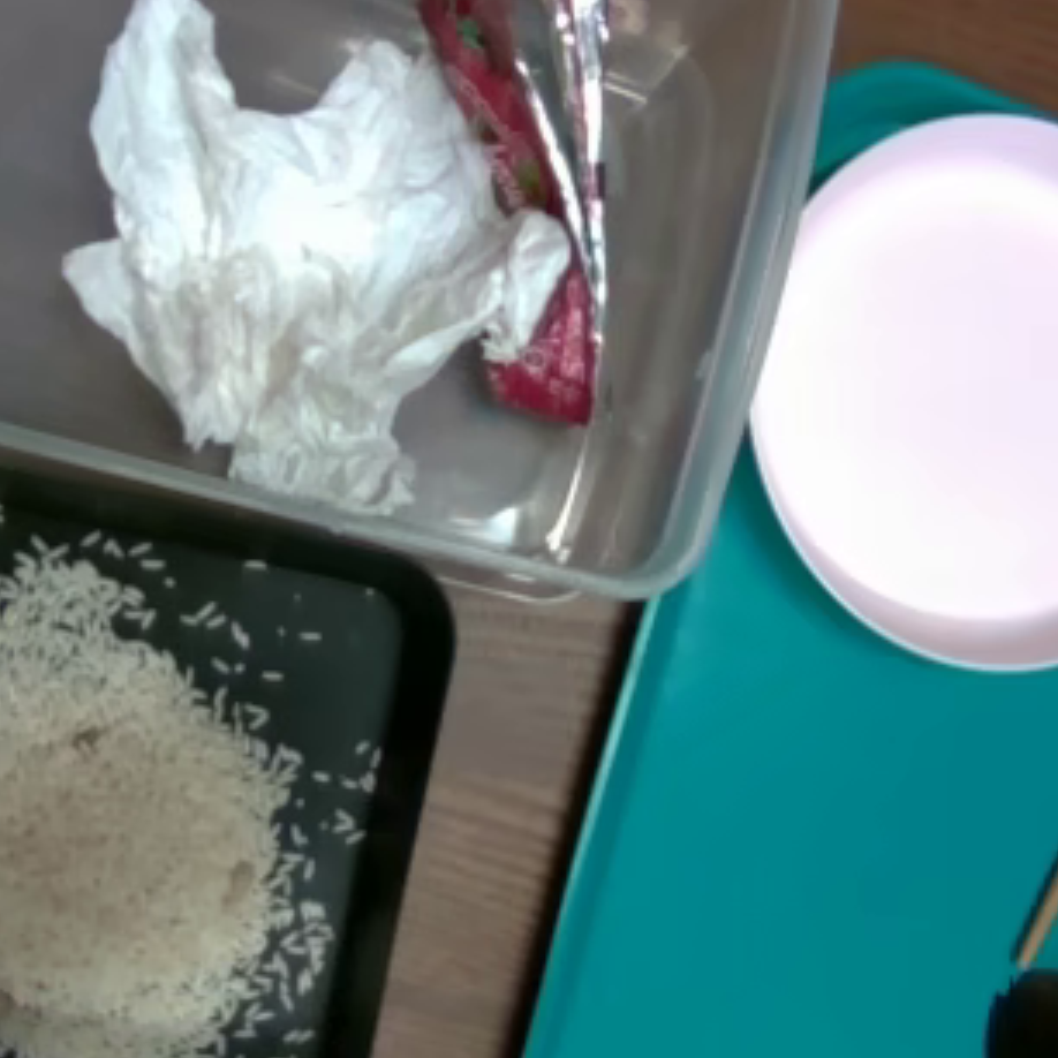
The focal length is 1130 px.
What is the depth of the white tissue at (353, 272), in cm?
32.4
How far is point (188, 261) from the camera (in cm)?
32.0
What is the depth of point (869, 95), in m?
0.382
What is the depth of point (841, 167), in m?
0.388
